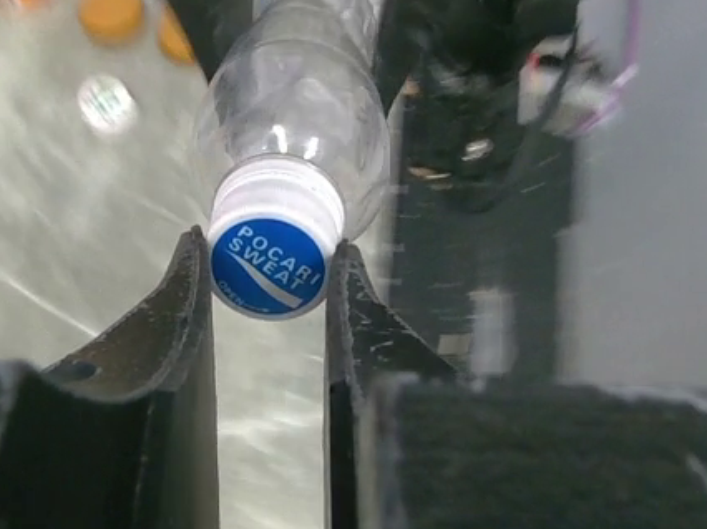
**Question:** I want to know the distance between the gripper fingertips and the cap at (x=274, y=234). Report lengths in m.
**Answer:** Around 0.016 m to the cap at (x=274, y=234).

